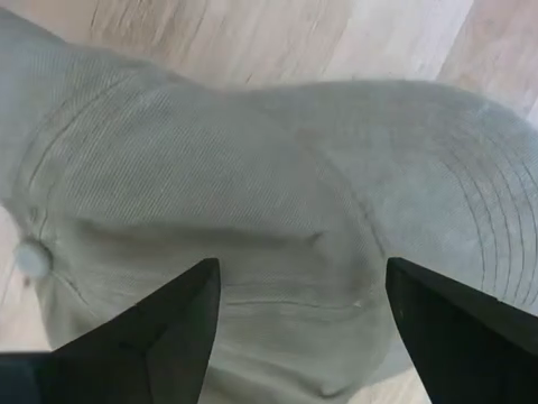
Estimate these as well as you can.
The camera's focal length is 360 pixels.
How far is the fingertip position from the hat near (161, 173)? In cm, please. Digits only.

5.7

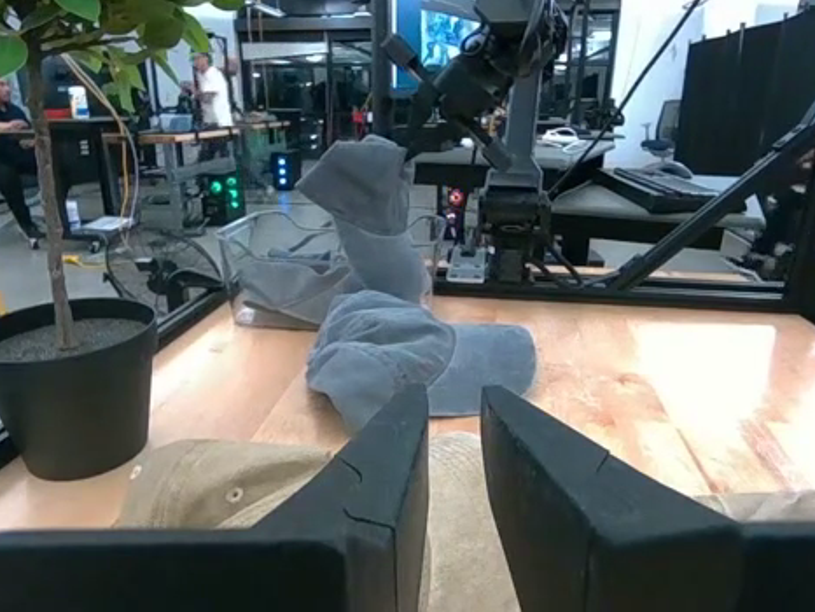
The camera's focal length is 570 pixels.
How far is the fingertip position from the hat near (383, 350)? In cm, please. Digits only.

35.5

